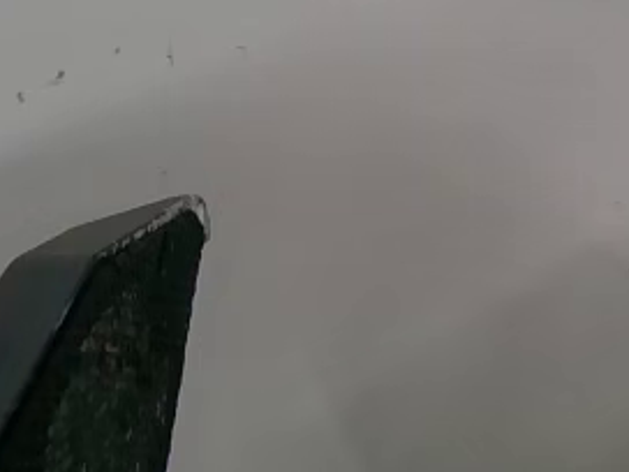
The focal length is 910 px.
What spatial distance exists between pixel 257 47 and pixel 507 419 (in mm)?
81

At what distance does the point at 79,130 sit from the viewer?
0.515 feet

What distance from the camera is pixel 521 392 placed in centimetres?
12.3

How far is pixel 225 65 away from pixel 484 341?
0.07m

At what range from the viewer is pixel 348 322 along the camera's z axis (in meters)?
0.13

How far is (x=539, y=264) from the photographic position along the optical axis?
133mm

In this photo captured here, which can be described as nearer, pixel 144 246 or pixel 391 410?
pixel 144 246

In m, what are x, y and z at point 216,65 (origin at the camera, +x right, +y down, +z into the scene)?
(-0.017, -0.030, 0.163)

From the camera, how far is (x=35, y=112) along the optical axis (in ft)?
0.53

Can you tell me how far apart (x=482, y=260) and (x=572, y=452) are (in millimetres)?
31

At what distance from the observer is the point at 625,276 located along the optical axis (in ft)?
0.43

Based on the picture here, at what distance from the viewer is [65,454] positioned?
2.75 inches

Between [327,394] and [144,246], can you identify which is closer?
[144,246]

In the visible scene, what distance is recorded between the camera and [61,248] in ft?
0.27

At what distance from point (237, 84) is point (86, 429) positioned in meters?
0.10

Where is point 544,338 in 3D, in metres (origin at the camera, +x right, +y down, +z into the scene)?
(0.032, 0.014, 0.126)

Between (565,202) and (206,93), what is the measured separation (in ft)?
0.21

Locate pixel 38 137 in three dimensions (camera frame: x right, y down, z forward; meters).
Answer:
(-0.045, -0.016, 0.157)

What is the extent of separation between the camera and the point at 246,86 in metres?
0.16
